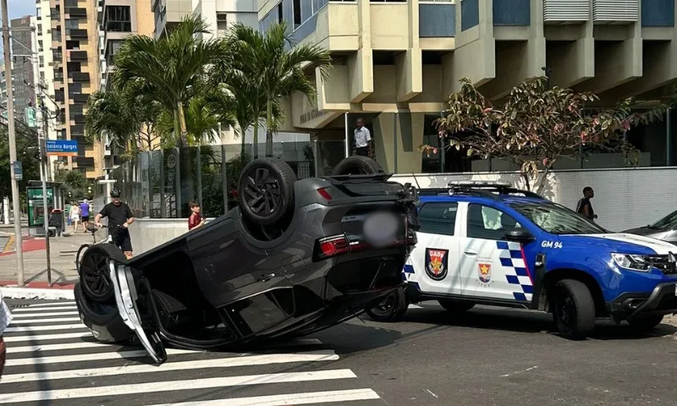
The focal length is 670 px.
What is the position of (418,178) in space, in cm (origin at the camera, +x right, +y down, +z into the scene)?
(213, -67, 1781)

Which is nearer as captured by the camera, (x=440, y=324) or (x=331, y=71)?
(x=440, y=324)

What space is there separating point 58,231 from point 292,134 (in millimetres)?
13831

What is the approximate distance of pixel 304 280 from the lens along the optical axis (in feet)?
21.2

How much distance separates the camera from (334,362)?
6.97m

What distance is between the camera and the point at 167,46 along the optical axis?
727 inches

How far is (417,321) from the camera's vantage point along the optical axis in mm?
9492

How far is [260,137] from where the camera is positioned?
25.9 meters

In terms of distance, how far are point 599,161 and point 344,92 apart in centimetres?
845

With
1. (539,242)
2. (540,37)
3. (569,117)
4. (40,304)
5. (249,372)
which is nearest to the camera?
(249,372)

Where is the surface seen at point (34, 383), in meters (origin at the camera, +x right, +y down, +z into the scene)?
(-2.88, 1.71, 6.32)

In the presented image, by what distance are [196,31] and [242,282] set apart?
1420 cm

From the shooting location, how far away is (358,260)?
659 centimetres

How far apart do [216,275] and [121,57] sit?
1304 centimetres

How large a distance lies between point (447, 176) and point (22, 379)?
42.4ft

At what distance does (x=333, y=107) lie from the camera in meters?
22.0

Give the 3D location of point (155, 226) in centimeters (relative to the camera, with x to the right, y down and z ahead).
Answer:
(-509, 65, 1856)

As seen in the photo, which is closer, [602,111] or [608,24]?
[602,111]

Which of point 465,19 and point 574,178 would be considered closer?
point 574,178

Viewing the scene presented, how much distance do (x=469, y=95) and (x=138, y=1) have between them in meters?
53.9

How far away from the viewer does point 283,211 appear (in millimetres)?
6438

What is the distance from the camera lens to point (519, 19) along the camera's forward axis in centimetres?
1972

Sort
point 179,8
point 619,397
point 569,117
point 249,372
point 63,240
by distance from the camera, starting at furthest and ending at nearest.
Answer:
point 179,8, point 63,240, point 569,117, point 249,372, point 619,397
